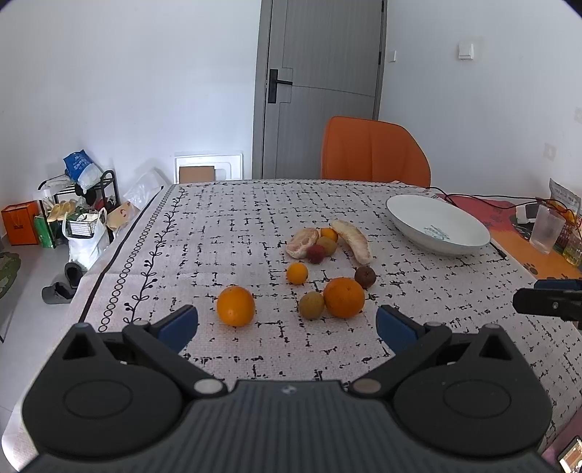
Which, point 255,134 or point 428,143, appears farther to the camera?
point 255,134

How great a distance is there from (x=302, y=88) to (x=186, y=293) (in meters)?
1.695

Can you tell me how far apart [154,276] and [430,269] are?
0.369 metres

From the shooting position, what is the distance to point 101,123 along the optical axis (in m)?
1.402

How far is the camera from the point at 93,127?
4.585ft

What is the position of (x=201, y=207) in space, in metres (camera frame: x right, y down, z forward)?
(-0.159, -0.064, 0.474)

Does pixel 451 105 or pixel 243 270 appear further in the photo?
pixel 451 105

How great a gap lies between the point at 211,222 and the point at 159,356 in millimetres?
368

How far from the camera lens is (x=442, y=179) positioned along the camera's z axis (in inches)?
47.46

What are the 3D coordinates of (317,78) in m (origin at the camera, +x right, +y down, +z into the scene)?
(0.189, -1.091, 1.550)

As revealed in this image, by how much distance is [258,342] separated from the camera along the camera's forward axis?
232mm

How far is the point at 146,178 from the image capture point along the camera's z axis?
150.5 cm

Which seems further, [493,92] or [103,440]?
[493,92]

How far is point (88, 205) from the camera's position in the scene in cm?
150.8

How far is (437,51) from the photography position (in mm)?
1011

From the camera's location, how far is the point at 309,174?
1886mm

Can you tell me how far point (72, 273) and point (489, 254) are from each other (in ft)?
6.268

